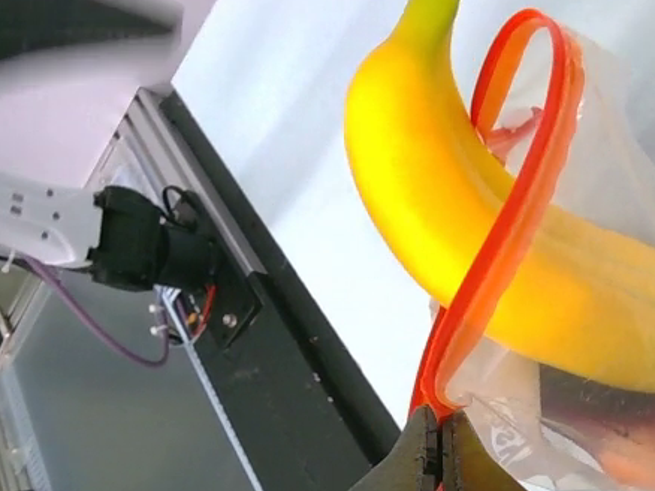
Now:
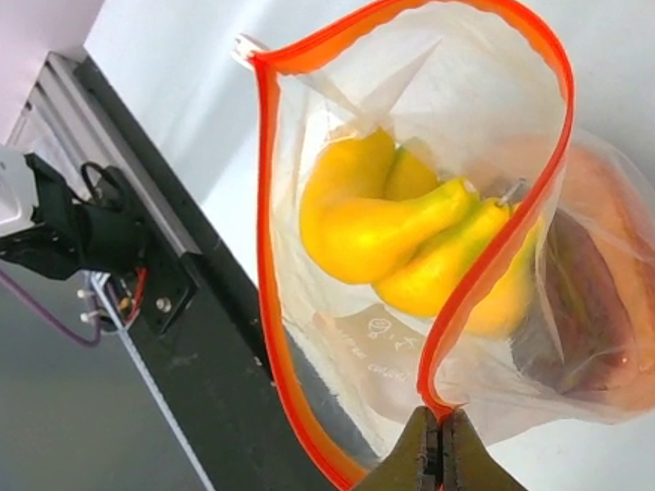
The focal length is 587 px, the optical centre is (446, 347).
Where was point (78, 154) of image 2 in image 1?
[159, 180]
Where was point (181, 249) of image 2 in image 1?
[249, 268]
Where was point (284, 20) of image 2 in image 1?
[358, 58]
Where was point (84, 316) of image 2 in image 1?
[154, 329]
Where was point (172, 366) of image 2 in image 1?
[234, 378]
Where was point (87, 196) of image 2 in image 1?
[166, 217]
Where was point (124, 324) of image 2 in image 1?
[191, 337]
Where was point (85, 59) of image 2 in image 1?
[171, 93]
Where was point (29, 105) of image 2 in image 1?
[117, 135]
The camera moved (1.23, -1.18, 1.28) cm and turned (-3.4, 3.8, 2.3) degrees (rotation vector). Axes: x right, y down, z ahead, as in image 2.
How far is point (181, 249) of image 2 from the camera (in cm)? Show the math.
Same point in image 1: (249, 268)
Lens distortion: small
With the camera's turn undone = (249, 268) rotated by (3.4, -3.8, -2.3) degrees = (199, 239)
Shift in x = 199 - 181 = 18 px
Pixels from centre = 199 - 446 = -247 px
Depth = (focal length * move right - pixels from centre * move ahead) / shift = (587 * 1.23 - (-247) * 1.28) / 18 = (722.01 - (-316.16)) / 18 = 1038.17 / 18 = 57.7 cm
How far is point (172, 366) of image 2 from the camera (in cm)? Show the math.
Same point in image 1: (234, 378)
Lens distortion: small
With the camera's turn undone = (234, 378) rotated by (3.4, -3.8, -2.3) degrees = (190, 353)
Shift in x = 190 - 172 = 18 px
Pixels from centre = 190 - 446 = -256 px
Depth = (focal length * move right - pixels from centre * move ahead) / shift = (587 * 1.23 - (-256) * 1.28) / 18 = (722.01 - (-327.68)) / 18 = 1049.69 / 18 = 58.3 cm
